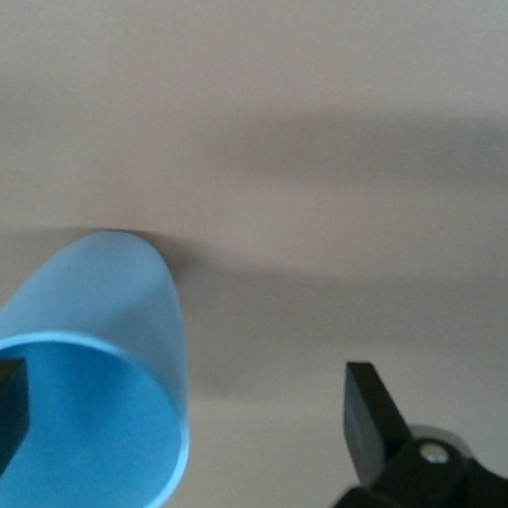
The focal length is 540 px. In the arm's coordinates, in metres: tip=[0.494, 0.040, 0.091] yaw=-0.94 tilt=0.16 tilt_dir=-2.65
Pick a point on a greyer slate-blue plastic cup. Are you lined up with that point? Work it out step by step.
Greyer slate-blue plastic cup: pixel (94, 323)
Spot straight below the gripper: (206, 247)
Gap right in the image ≈ -0.029 m
Gap up in the image ≈ 0.016 m (measured in the arm's xy plane; from this camera angle, the point appears below the landing spot)
Image right, in the arm's axes = (cos(yaw), sin(yaw)) = (cos(-0.94), sin(-0.94)) = (0.590, -0.808)
Image up, in the arm's axes = (-sin(yaw), cos(yaw)) = (0.808, 0.590)
Move = gap right × image right + gap up × image up = -0.029 × (0.590, -0.808) + 0.016 × (0.808, 0.590) = (-0.004, 0.033) m
New position = tip + move = (0.494, 0.040) + (-0.004, 0.033) = (0.490, 0.073) m
Length of the move = √((-0.004)² + 0.033²) = 0.033 m
Lined up (within 0.02 m)? 0.033 ≥ 0.02, so no
